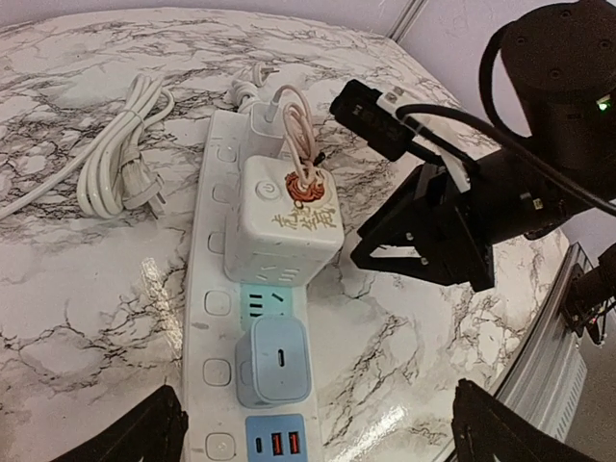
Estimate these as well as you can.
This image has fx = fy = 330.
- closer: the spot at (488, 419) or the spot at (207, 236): the spot at (488, 419)
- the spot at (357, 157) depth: 37.4 cm
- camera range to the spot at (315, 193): 18.0 cm
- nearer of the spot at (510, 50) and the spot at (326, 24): the spot at (510, 50)
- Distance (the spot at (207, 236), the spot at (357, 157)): 22.7 cm
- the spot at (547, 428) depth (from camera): 26.7 cm
